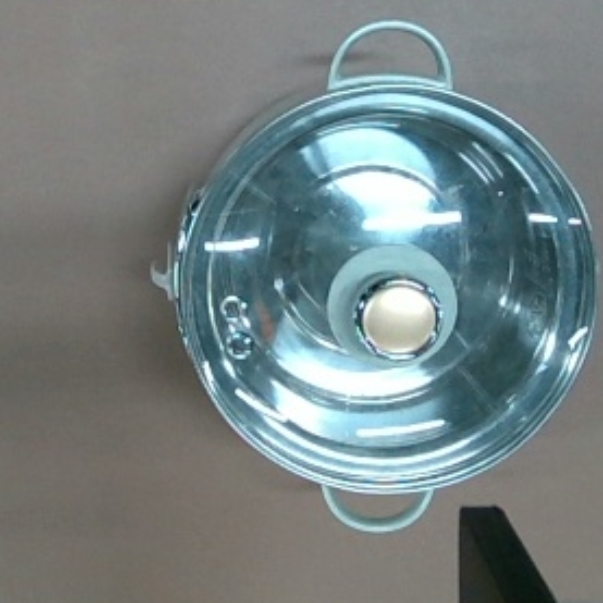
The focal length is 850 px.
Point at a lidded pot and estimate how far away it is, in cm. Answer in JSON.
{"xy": [388, 301], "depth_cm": 43.7}
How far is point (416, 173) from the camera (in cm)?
58.0
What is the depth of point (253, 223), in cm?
56.8
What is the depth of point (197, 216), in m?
0.508
